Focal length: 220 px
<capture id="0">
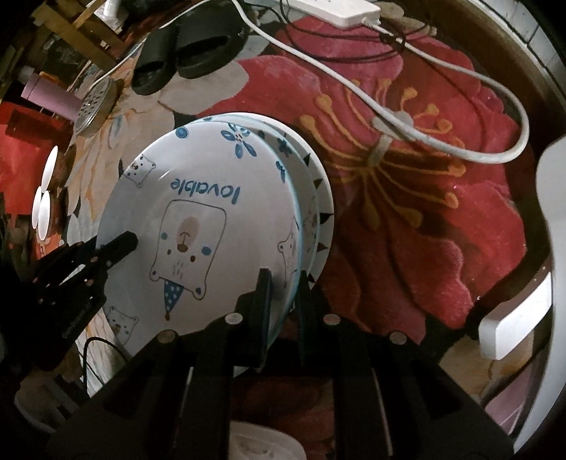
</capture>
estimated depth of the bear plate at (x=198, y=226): 6.2 inches.
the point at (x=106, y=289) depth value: 5.4 inches.
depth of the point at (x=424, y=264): 6.3 inches.
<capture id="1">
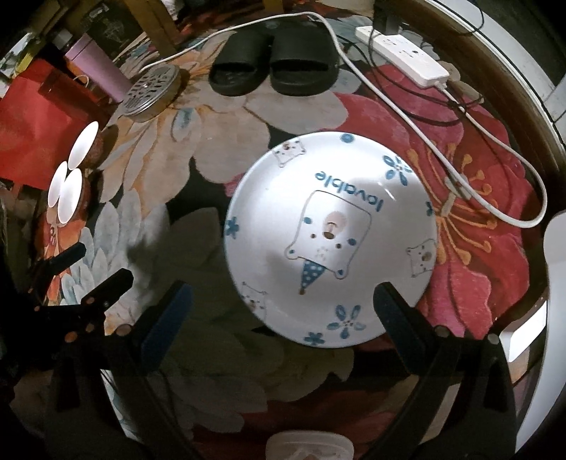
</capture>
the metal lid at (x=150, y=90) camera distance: 11.4 inches.
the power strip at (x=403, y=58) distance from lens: 9.3 inches.
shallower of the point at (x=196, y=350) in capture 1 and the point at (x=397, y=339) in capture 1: The point at (x=397, y=339) in capture 1.
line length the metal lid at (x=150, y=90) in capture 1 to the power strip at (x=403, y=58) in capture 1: 17.5 inches.
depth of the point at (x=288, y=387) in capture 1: 7.5 inches.
